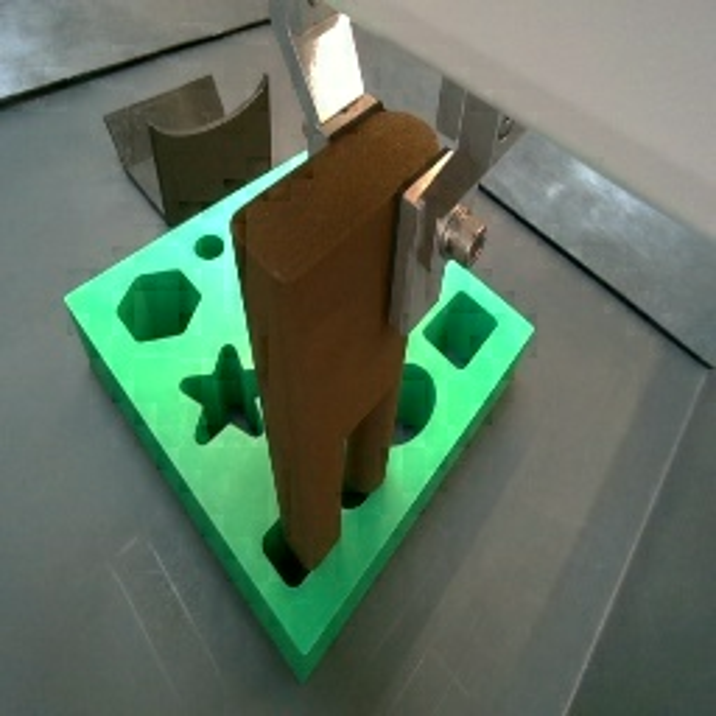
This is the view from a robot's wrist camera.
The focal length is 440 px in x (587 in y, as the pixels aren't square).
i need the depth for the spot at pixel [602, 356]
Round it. 38cm.
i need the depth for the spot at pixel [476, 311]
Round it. 32cm.
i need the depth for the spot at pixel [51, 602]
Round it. 24cm.
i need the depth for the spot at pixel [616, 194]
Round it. 42cm.
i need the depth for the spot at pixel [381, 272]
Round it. 13cm.
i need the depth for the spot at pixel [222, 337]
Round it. 28cm.
